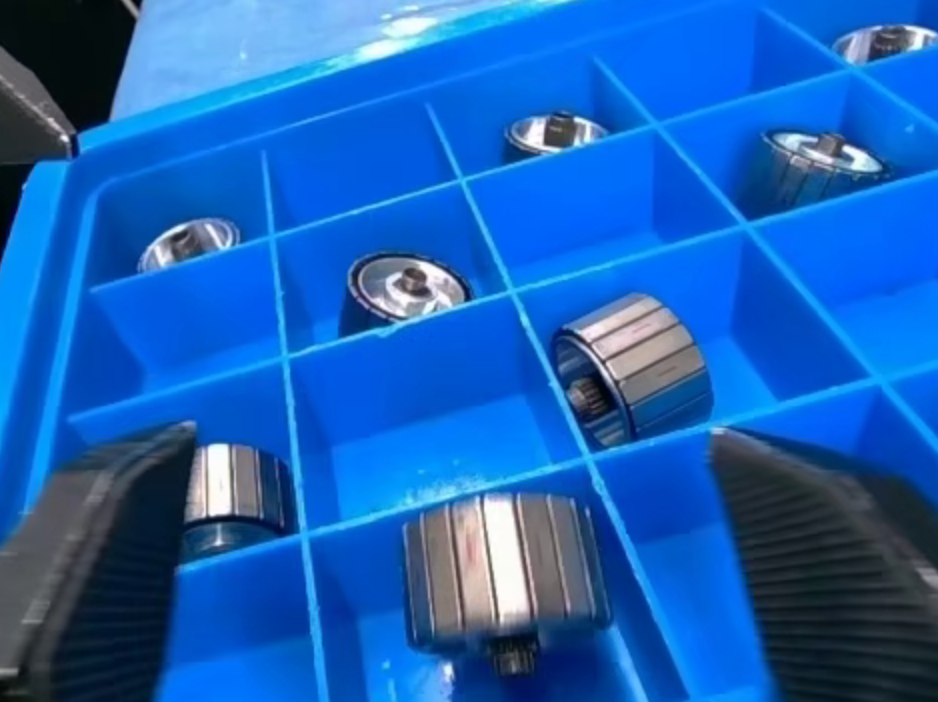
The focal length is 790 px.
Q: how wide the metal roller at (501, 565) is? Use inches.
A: 1.3 inches
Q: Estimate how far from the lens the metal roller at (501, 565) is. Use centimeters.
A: 13.4 centimeters
